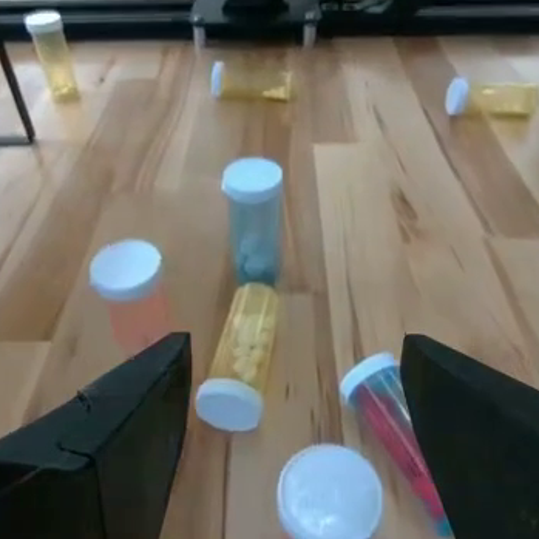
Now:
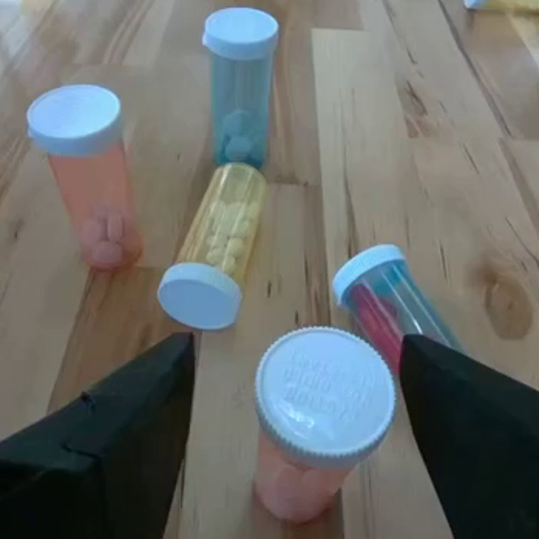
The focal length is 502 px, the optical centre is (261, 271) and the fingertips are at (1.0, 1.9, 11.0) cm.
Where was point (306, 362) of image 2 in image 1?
[316, 477]
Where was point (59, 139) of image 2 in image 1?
[114, 289]
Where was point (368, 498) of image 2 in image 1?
out of view
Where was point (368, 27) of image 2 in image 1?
[363, 139]
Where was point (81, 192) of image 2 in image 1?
[130, 324]
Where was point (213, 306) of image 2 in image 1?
[241, 414]
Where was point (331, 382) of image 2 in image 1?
[335, 490]
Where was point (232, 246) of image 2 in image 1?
[254, 355]
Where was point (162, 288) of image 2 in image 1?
[198, 399]
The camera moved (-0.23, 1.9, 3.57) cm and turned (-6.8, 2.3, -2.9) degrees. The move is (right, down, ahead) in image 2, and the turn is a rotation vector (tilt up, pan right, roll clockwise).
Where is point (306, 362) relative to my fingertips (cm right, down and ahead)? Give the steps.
In image 1: (316, 477)
Lens distortion: small
Without the rotation = (316, 477) rotated by (6.8, -2.3, 2.9) degrees = (285, 412)
Disparity in y = 412 - 362 = 50 px
Pixels from centre = 412 - 271 = 141 px
Depth = (focal length * move down - pixels from centre * move ahead) / disparity = (502 * 1.9 - 141 * 3.57) / 50 = (953.8 - 503.37) / 50 = 450.43 / 50 = 9.0 cm
Right of the camera = (x - centre x) * depth / focal length = (306 - 261) * 9.0 / 502 = 0.8 cm
Down from the camera = (y - centre y) * depth / focal length = (362 - 271) * 9.0 / 502 = 1.6 cm
Offset = (right, down, depth) - fingertips = (0.8, 1.6, 9.0) - (1.0, 1.9, 11.0) = (-0.2, -0.3, -2.0) cm
Is that point where the fingertips would close? yes
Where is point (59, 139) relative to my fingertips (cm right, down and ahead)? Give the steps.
In image 1: (114, 289)
Lens distortion: small
Without the rotation = (114, 289) rotated by (6.8, -2.3, 2.9) degrees = (92, 221)
Disparity in y = 221 - 139 = 82 px
Pixels from centre = 221 - 271 = -50 px
Depth = (focal length * move down - pixels from centre * move ahead) / disparity = (502 * 1.9 - (-50) * 3.57) / 82 = (953.8 - (-178.5)) / 82 = 1132.3 / 82 = 13.8 cm
Right of the camera = (x - centre x) * depth / focal length = (59 - 261) * 13.8 / 502 = -5.6 cm
Down from the camera = (y - centre y) * depth / focal length = (139 - 271) * 13.8 / 502 = -3.6 cm
Offset = (right, down, depth) - fingertips = (-5.6, -3.6, 13.8) - (1.0, 1.9, 11.0) = (-6.6, -5.5, 2.8) cm
Is that point where the fingertips would close? no
